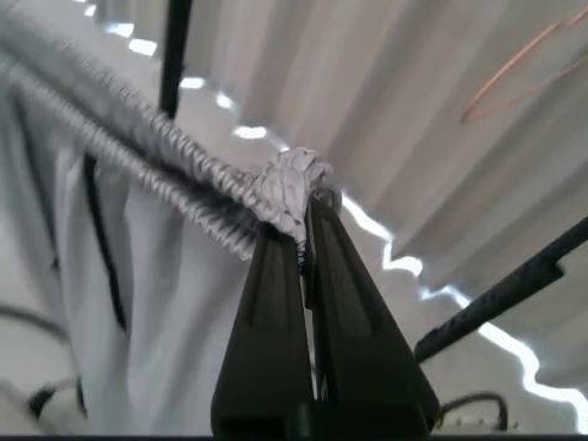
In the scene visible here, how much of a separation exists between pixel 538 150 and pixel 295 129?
0.810 metres

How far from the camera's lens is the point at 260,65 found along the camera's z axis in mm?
1452

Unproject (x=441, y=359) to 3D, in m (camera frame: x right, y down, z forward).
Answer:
(0.460, 0.435, 1.267)

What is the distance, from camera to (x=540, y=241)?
45.43 inches

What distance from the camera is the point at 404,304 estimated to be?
4.454 ft

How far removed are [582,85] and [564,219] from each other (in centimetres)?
34.6

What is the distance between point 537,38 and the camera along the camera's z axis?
973mm

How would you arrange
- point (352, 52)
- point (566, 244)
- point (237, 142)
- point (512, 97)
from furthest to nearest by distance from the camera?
point (237, 142) → point (352, 52) → point (512, 97) → point (566, 244)

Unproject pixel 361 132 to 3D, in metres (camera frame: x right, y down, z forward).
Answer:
(0.231, -0.304, 1.380)

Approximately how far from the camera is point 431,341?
0.695m

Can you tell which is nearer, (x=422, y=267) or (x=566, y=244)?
(x=566, y=244)

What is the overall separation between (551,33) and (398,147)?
49.7cm

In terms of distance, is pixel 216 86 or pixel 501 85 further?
pixel 216 86

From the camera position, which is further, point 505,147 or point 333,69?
point 333,69

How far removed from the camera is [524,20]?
3.193 feet

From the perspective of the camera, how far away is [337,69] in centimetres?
132.5

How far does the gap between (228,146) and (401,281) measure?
83.2 centimetres

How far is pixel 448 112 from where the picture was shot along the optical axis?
46.58 inches

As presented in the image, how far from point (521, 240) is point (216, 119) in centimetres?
119.5

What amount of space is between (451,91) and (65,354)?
1.240 m

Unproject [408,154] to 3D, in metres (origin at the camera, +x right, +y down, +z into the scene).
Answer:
(0.370, -0.215, 1.316)

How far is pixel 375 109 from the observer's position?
1.313 meters

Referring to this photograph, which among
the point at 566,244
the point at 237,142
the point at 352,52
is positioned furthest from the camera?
the point at 237,142
